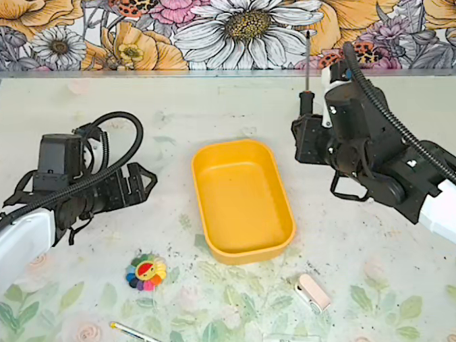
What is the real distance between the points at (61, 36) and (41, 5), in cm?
9.2
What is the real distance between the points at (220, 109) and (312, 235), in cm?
36.6
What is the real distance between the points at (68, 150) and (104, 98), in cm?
49.6
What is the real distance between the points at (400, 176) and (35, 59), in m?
0.971
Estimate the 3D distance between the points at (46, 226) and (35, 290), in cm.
33.4
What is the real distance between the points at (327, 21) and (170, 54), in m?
0.379
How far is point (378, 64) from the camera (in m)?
1.276
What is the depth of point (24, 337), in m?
0.852
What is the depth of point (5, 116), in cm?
116.4
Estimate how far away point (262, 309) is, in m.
0.879
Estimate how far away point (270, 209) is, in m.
0.989
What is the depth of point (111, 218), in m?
0.976
